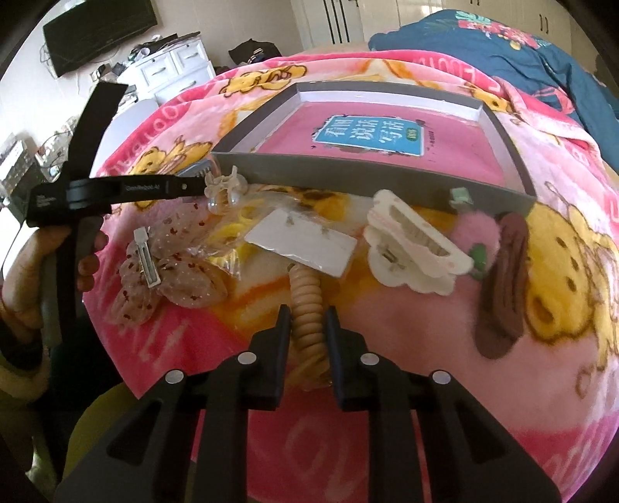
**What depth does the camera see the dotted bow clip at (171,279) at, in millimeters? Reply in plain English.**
From the viewpoint of this photo, the dotted bow clip at (171,279) is 137 mm away.

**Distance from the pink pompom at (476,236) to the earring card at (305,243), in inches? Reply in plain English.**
The actual distance between the earring card at (305,243) and the pink pompom at (476,236) is close to 4.1 in.

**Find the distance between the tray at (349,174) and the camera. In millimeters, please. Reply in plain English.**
The camera sees the tray at (349,174) at a depth of 178 mm.

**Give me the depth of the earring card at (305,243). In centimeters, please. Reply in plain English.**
From the viewpoint of this photo, the earring card at (305,243) is 14.7 cm away.

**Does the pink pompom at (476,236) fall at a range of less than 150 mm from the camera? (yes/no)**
Yes

